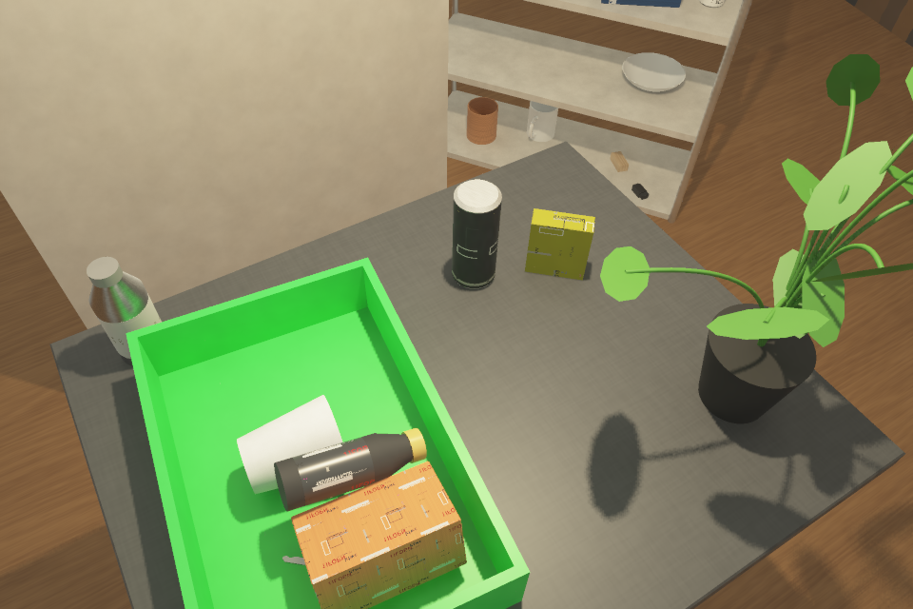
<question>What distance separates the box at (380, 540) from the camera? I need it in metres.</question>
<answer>It's 0.594 m away.</answer>
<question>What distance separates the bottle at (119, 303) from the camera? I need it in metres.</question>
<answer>It's 0.721 m away.</answer>
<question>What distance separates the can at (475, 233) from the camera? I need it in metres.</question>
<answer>It's 0.796 m away.</answer>
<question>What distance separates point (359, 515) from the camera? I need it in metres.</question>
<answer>It's 0.616 m away.</answer>
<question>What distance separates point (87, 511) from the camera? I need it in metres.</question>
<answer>It's 1.388 m away.</answer>
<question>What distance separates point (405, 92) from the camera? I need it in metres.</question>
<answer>It's 1.301 m away.</answer>
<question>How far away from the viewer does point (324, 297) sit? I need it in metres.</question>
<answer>The camera is 0.806 m from point (324, 297).</answer>
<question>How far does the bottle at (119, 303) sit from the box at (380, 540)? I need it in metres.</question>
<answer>That's roughly 0.360 m.</answer>
